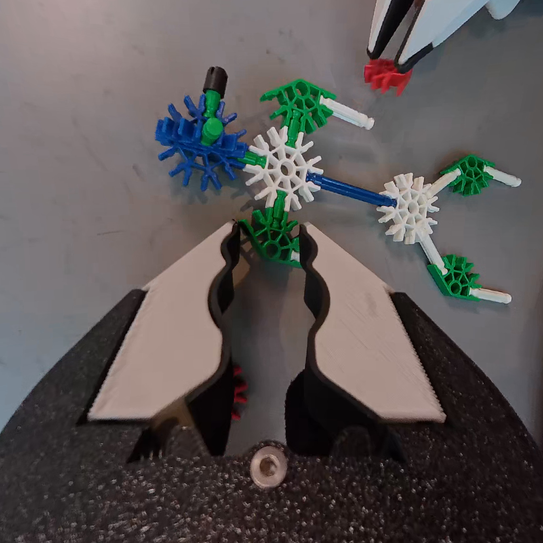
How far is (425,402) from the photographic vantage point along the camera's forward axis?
0.219ft

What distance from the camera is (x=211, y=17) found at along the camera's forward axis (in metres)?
0.157

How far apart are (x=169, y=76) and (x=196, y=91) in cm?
1.3

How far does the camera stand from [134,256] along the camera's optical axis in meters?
0.145

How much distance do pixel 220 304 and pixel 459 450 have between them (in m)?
0.069

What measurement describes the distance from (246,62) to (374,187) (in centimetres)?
9.4

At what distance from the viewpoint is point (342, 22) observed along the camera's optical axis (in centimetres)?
17.7

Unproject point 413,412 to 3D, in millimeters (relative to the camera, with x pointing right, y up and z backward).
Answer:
(28, -28, -65)

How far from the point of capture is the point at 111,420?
64mm

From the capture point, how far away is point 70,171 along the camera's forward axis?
138mm

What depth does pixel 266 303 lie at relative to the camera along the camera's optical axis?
0.162m

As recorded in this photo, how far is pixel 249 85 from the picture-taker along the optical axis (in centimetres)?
16.1

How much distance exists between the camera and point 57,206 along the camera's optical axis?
0.448 ft

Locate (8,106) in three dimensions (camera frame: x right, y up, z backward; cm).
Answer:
(-10.8, 6.8, -13.2)

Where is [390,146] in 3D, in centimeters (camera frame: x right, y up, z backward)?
(6.8, 7.3, -18.4)
